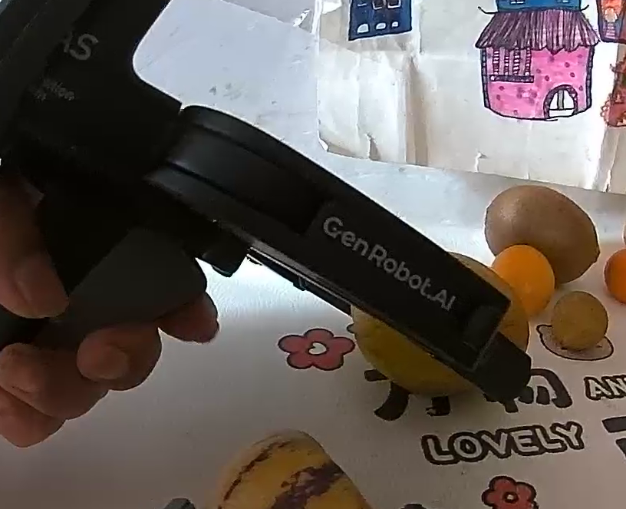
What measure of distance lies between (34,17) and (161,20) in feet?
0.751

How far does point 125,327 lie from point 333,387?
10.2cm

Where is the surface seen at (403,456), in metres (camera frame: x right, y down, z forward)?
(0.032, 0.069, 0.188)

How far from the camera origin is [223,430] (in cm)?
20.0

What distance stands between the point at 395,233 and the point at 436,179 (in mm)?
246

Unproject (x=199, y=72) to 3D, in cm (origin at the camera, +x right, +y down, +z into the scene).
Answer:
(-6.5, -11.1, 32.7)

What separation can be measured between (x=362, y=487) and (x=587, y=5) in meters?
0.313

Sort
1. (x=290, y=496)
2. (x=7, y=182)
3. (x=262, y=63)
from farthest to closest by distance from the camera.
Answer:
(x=262, y=63) > (x=7, y=182) > (x=290, y=496)

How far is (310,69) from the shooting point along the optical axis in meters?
0.330

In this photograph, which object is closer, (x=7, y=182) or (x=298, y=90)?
(x=7, y=182)

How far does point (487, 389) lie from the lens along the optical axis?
16.0 cm

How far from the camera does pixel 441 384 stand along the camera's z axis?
0.666 ft

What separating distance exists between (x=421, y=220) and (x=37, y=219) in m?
0.276

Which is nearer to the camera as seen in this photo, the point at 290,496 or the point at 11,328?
the point at 290,496

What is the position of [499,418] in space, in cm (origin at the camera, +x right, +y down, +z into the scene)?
(7.2, 6.0, 20.5)

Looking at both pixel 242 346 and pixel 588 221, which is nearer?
pixel 242 346

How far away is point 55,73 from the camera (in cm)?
10.9

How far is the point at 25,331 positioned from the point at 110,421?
0.081m

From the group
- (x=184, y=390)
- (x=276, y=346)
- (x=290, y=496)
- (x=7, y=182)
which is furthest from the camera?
(x=276, y=346)

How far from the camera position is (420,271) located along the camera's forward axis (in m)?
0.125

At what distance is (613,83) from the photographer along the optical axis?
12.76 inches

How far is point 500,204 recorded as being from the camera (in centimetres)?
29.6

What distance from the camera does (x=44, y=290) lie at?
0.410ft
